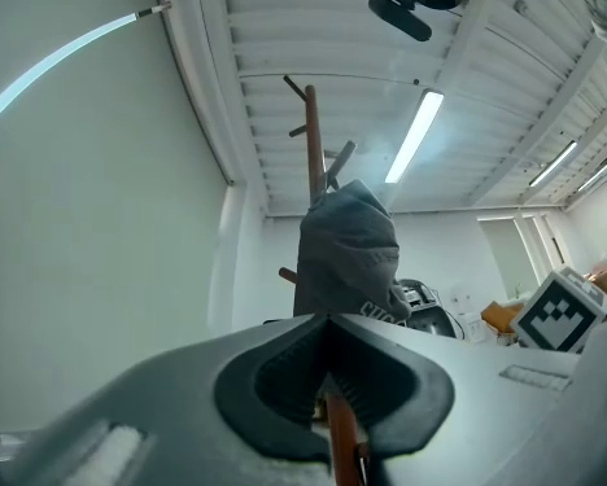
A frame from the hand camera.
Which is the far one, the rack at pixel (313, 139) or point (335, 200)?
the rack at pixel (313, 139)

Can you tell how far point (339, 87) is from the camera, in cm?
141.4 centimeters

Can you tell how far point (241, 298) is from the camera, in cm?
190.7 centimeters

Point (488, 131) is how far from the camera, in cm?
159.6 centimeters

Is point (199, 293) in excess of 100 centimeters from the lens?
yes

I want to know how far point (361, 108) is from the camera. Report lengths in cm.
159.2 centimeters

